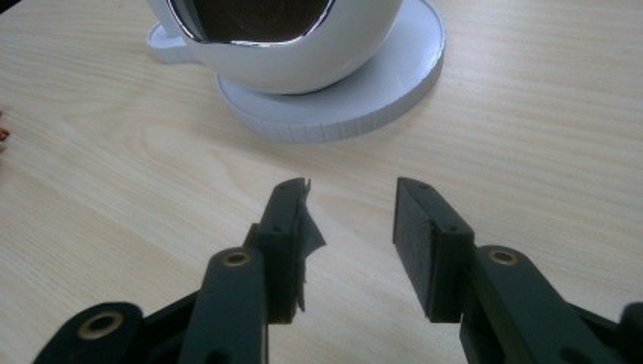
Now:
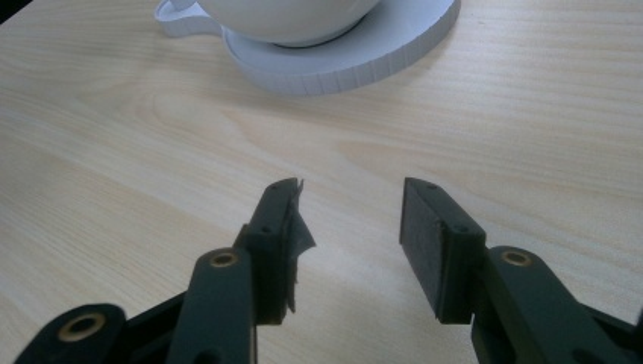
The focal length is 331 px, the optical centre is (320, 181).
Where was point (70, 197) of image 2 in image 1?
[54, 229]
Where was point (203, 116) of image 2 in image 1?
[192, 153]
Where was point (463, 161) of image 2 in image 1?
hidden
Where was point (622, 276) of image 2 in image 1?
hidden
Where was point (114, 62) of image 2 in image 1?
[103, 84]
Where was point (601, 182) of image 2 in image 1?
[554, 258]
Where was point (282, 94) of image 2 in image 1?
[270, 138]
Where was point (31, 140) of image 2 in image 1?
[13, 161]
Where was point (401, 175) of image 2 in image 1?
[377, 234]
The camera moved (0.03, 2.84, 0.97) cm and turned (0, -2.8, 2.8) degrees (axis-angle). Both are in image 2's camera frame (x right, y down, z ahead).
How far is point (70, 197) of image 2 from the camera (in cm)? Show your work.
In image 1: (54, 229)
Lens distortion: small
Corrected for the turn = (54, 229) rotated by (0, 2.8, -2.8) degrees = (82, 239)
Disparity in y = 239 − 197 = 42 px
Pixels from centre = 239 − 181 = 58 px
Depth = (focal length × move down − pixels from centre × move ahead) / disparity = (331 × 2.84 − 58 × 0.97) / 42 = (940.04 − 56.26) / 42 = 883.78 / 42 = 21.0 cm
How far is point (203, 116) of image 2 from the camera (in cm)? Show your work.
In image 1: (192, 153)
Lens distortion: small
Corrected for the turn = (192, 153) rotated by (0, 2.8, -2.8) degrees = (209, 159)
Disparity in y = 159 − 116 = 43 px
Pixels from centre = 159 − 181 = -22 px
Depth = (focal length × move down − pixels from centre × move ahead) / disparity = (331 × 2.84 − (-22) × 0.97) / 43 = (940.04 − (-21.34)) / 43 = 961.38 / 43 = 22.4 cm
